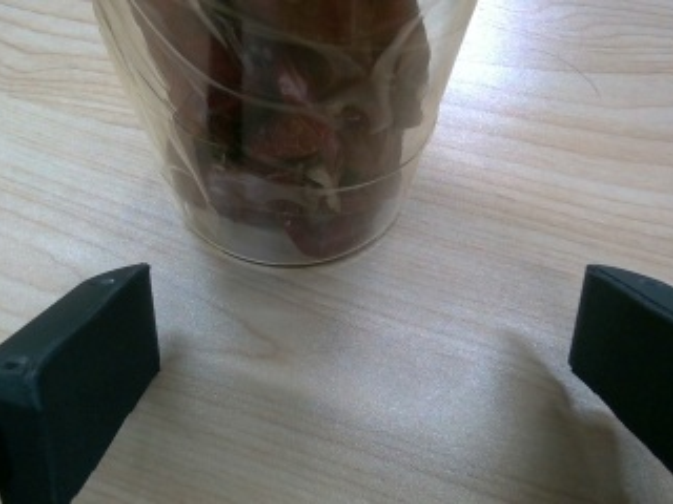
- What is the depth value of the spot at pixel (497, 78)?
- Somewhere near 15.1 centimeters.
- So how far away from us is the spot at pixel (522, 376) in this picture?
- Around 10.2 centimeters.
- Estimate how far from the lens the spot at pixel (522, 465) is.
- 9.3 centimeters from the camera.
- Depth-wise, the spot at pixel (131, 194) or the spot at pixel (613, 313): which comes first?
- The spot at pixel (613, 313) sits closer.
- what is distance of the spot at pixel (602, 108) to the camera
- That's 14.7 centimeters.
